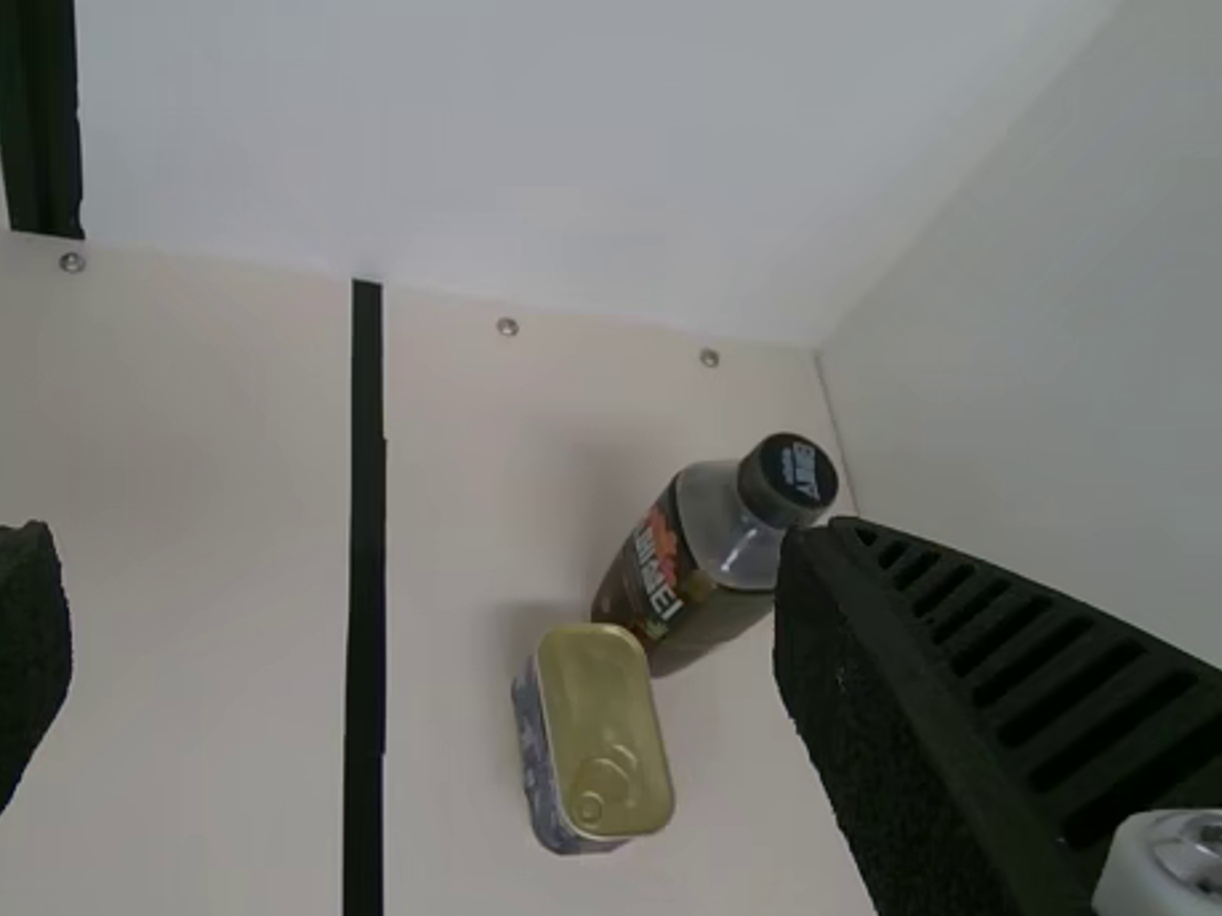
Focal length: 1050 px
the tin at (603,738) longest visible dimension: 10 centimetres
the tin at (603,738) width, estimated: 7 centimetres
